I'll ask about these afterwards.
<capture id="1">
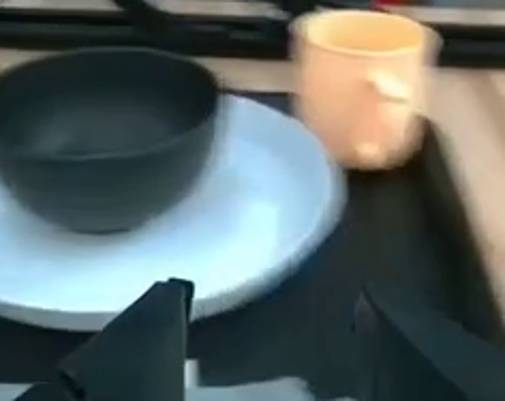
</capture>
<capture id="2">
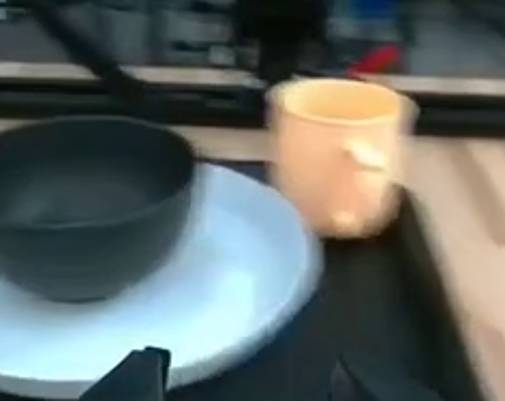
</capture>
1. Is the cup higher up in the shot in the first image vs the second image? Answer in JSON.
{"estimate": "yes"}
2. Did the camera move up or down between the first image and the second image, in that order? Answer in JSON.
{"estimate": "up"}
